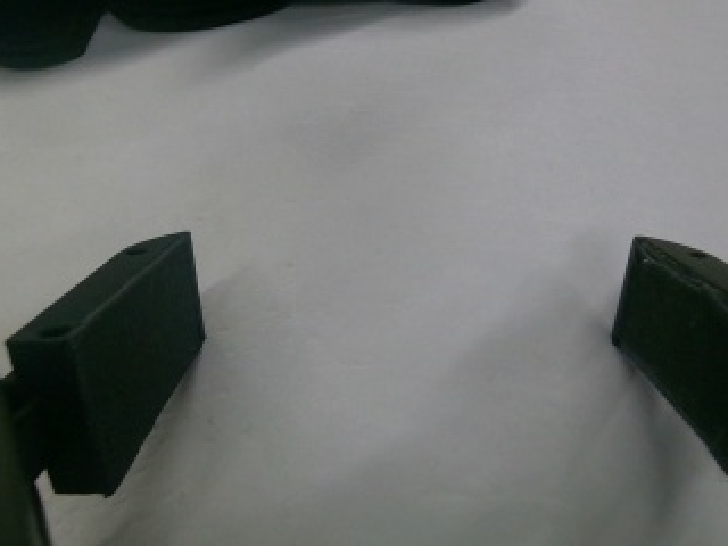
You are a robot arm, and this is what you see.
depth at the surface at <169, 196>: 11.7 centimetres
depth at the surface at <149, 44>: 13.7 centimetres
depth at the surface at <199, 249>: 11.1 centimetres
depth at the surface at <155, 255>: 8.2 centimetres
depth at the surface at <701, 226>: 11.5 centimetres
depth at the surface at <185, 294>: 8.8 centimetres
